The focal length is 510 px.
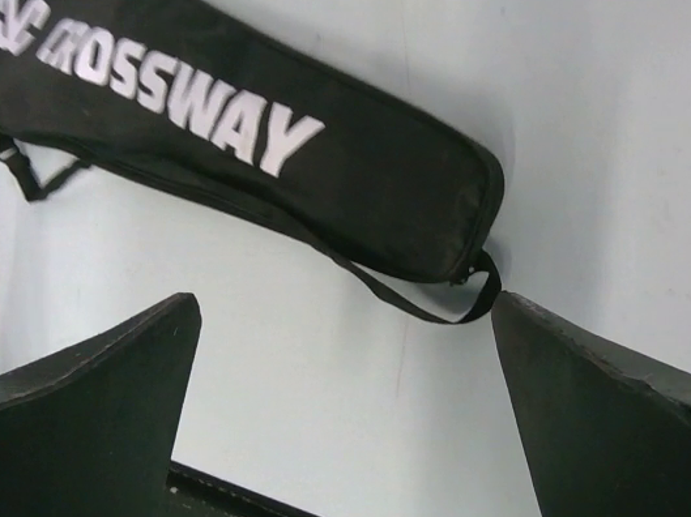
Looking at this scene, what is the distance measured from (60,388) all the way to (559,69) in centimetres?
29.8

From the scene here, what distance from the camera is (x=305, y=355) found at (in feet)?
1.213

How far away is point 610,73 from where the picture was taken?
0.276 meters

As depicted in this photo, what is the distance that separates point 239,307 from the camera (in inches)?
15.83

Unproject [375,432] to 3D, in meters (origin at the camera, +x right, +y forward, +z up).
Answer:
(0.020, 0.340, -0.115)

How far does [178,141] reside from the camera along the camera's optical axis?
42.1 centimetres

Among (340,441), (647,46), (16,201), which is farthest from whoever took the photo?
(16,201)

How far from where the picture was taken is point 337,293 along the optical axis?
1.175ft

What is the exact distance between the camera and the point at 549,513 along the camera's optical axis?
111 mm

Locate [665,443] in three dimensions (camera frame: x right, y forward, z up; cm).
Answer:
(4.3, 6.8, -2.5)

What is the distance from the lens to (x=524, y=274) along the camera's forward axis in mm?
296

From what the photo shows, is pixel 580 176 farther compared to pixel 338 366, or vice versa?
pixel 338 366

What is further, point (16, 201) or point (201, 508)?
point (16, 201)

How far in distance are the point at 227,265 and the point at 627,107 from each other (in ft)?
0.972

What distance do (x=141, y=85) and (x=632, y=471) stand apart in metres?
0.452

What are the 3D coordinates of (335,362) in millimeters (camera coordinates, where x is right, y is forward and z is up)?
(-7, 357, -72)

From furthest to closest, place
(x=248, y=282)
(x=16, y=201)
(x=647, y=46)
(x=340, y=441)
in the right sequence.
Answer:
1. (x=16, y=201)
2. (x=248, y=282)
3. (x=340, y=441)
4. (x=647, y=46)

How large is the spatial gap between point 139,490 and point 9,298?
572 millimetres

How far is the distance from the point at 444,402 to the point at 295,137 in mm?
196

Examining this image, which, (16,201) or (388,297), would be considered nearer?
(388,297)

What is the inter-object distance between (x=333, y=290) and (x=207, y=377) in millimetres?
140

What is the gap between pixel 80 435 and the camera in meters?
0.085

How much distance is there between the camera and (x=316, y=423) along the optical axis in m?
0.363
